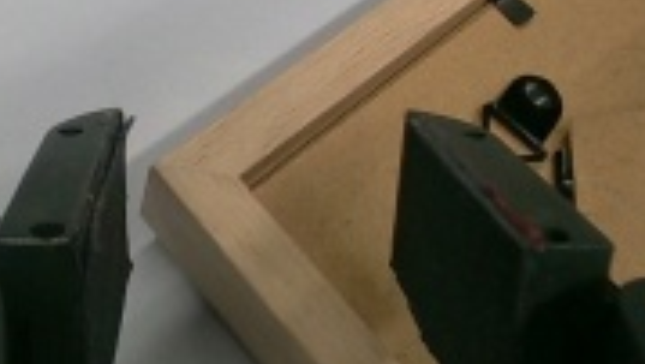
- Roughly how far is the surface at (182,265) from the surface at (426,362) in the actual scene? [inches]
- approx 1.8 inches
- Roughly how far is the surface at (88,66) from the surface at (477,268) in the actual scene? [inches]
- approx 3.7 inches
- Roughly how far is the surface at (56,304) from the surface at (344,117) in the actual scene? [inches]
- approx 2.8 inches
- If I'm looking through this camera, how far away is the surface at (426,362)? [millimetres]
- Depth: 110 millimetres.
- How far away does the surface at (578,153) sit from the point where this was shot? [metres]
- Roughly 0.140 metres from the viewpoint.
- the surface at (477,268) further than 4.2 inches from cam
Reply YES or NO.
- NO.
